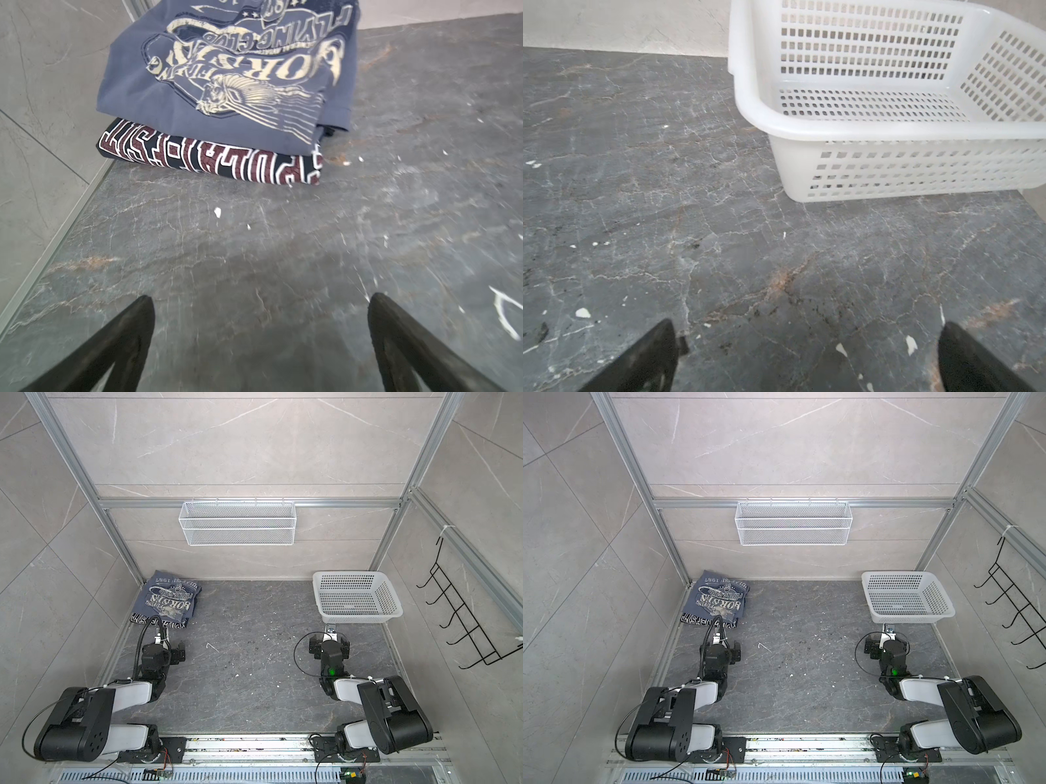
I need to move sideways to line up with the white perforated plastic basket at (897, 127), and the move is 5.1cm right.
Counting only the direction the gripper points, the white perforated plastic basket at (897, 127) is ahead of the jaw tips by 8.9cm.
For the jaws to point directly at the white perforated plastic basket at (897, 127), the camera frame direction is up.
